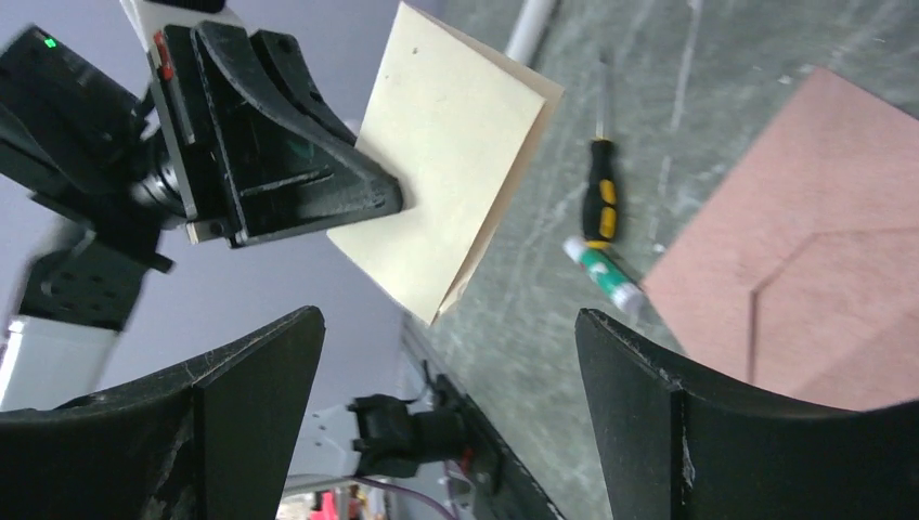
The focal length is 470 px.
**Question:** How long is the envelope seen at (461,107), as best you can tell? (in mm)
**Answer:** 107 millimetres

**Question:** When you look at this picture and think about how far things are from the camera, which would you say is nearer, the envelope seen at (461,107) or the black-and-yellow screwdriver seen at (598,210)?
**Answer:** The envelope

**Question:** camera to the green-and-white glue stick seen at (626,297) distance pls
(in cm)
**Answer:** 32.9 centimetres

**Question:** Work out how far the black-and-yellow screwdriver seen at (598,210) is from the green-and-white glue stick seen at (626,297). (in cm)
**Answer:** 6.9 centimetres

